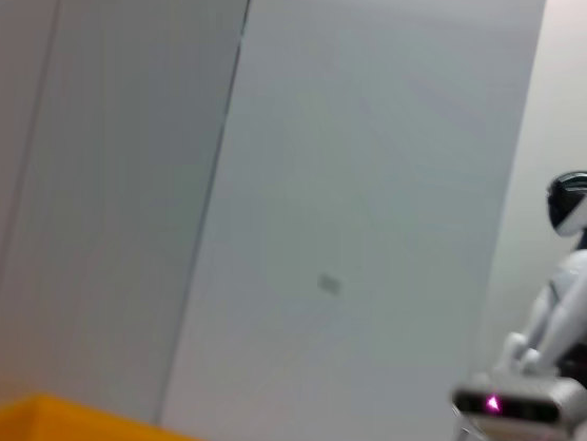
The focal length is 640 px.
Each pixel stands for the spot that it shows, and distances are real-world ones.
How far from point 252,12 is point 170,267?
375mm

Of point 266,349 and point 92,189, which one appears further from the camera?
point 266,349

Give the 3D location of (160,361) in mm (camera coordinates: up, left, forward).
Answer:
(-191, 180, 870)

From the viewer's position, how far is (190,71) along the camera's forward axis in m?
0.77

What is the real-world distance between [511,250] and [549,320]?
60.9cm

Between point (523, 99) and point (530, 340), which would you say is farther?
point (530, 340)

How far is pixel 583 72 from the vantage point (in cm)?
248.7

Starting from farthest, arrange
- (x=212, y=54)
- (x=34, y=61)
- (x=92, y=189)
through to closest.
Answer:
(x=212, y=54) > (x=92, y=189) > (x=34, y=61)

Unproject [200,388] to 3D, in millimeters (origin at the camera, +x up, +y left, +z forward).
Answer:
(-235, 129, 896)

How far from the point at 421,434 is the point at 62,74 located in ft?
2.05

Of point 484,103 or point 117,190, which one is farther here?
point 484,103

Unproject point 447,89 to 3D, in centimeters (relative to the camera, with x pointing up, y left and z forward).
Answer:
(17.4, -20.3, 85.9)

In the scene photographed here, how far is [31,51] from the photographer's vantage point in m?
0.50

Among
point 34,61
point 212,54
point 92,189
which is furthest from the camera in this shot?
point 212,54

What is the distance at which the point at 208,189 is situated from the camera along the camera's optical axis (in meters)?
0.90

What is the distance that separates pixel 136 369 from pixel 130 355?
1.35 inches

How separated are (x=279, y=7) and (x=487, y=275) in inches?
18.12

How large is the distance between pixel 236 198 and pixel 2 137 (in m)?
0.43

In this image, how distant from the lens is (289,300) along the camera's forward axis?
2.895ft

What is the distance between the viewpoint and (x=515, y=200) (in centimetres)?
250.0

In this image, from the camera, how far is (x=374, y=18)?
0.88 metres

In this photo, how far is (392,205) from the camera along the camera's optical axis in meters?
0.86

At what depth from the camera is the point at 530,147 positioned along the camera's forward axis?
2.50 m
